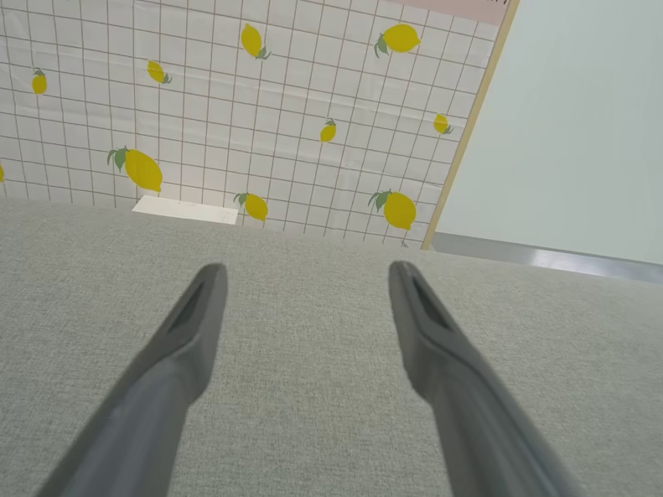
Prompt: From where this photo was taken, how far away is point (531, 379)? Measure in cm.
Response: Roughly 30.4 cm from the viewpoint.

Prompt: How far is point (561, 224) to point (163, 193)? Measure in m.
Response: Approximately 1.097 m.

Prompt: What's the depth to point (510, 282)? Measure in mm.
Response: Its depth is about 443 mm.

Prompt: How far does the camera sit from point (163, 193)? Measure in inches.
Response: It's roughly 35.1 in from the lens.

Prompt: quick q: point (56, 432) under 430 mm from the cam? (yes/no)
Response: Yes

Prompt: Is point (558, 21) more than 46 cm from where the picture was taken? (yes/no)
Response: Yes

